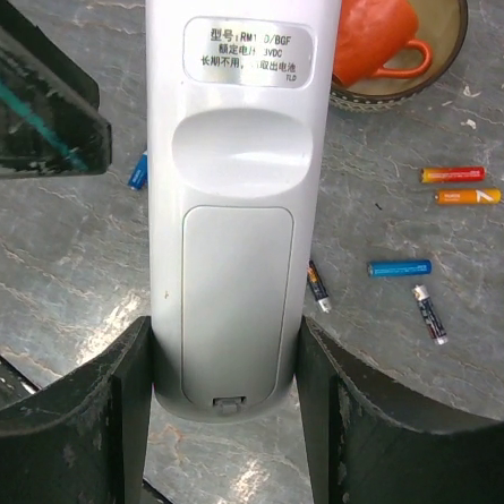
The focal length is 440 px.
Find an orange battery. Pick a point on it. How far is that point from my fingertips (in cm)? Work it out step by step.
Where the fingertips would meet: pixel (224, 326), depth ≈ 14.9 cm
Orange battery: pixel (445, 197), depth ≈ 31.1 cm
Forward = object depth − fingertip depth = 31.1 − 14.9 = 16.2 cm
Right of the fingertips ≈ 15.3 cm
Down from the fingertips ≈ -7.1 cm
Distance = √(forward² + right² + down²) = √(16.2² + 15.3² + (-7.1)²) = 23.4 cm
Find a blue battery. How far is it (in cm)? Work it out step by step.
Location: (381, 268)
Opposite edges: (368, 270), (430, 266)
Apparent span = √((430 − 368)² + (270 − 266)²) = 62 px
Actual span ≈ 4.3 cm
Depth = focal length × actual span ÷ apparent span = 440 × 4.3 ÷ 62 = 30.5 cm
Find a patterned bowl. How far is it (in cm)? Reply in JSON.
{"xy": [443, 17], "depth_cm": 28.1}
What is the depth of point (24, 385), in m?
0.327
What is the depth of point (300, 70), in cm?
9.8
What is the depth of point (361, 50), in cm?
27.8
